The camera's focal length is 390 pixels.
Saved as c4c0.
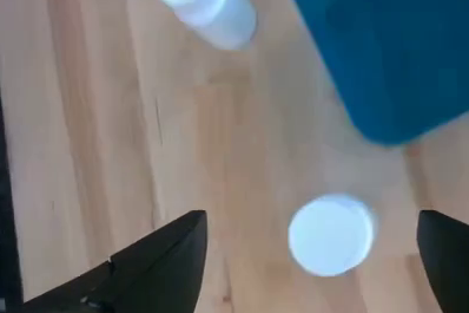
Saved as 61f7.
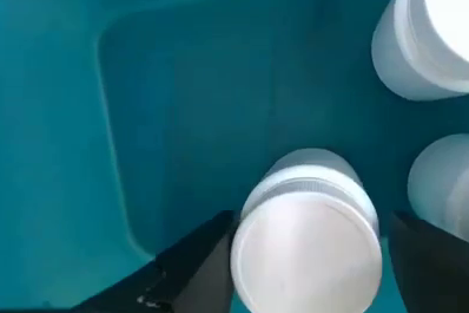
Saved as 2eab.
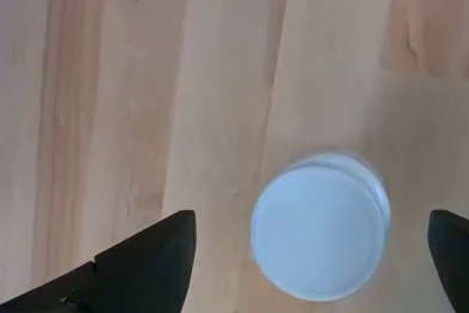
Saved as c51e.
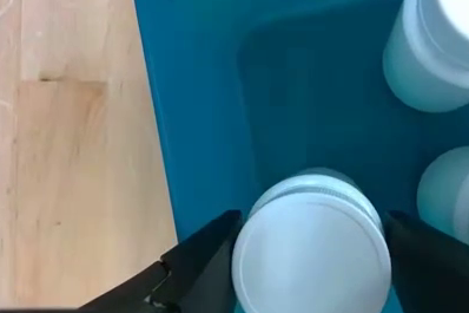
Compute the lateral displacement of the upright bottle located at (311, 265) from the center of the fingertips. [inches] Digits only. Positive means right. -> -0.2
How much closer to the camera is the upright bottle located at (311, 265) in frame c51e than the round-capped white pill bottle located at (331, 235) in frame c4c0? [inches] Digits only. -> 3.8
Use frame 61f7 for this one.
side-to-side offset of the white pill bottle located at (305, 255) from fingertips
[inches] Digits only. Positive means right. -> -0.2
